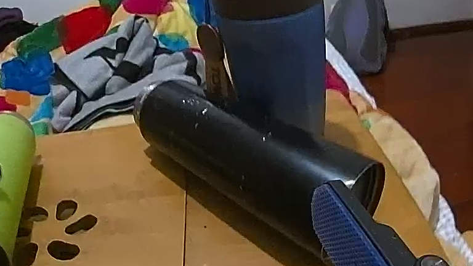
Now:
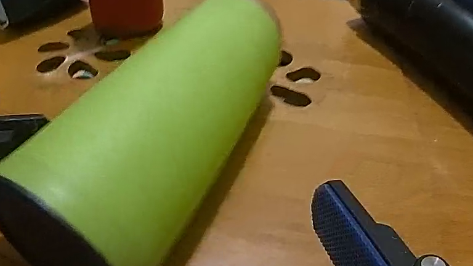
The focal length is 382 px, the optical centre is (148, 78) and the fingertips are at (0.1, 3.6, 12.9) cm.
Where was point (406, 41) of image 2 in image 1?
[182, 163]
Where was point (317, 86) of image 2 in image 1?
[91, 234]
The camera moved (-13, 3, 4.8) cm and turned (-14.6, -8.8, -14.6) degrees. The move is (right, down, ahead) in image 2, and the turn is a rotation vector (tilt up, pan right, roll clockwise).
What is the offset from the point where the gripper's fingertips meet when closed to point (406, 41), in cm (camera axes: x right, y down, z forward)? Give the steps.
Same point in image 1: (182, 163)
Lens distortion: too large to triangulate
Depth ≈ 23.7 cm
Right of the camera ≈ 19.2 cm
Down from the camera ≈ -2.7 cm
From the fingertips = (right, down, depth) − fingertips = (19.2, -2.7, 23.7) − (0.1, 3.6, 12.9) = (19.1, -6.3, 10.8) cm
Between the fingers? no
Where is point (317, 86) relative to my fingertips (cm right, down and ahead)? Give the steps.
Same point in image 1: (91, 234)
Lens distortion: too large to triangulate
Depth ≈ 23.4 cm
Right of the camera ≈ 11.1 cm
Down from the camera ≈ 0.5 cm
From the fingertips = (right, down, depth) − fingertips = (11.1, 0.5, 23.4) − (0.1, 3.6, 12.9) = (11.0, -3.1, 10.5) cm
Between the fingers? no
